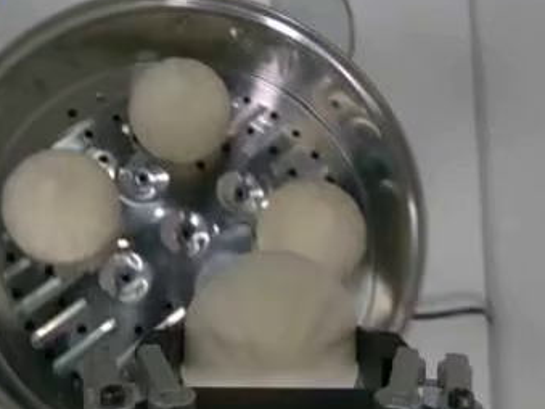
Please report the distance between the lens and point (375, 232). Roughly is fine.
37 centimeters
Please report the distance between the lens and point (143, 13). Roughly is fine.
36 centimeters
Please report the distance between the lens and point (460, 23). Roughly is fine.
72 centimeters
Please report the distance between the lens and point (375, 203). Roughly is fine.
38 centimeters
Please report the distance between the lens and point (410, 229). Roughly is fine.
34 centimeters
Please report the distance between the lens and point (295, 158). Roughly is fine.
41 centimeters
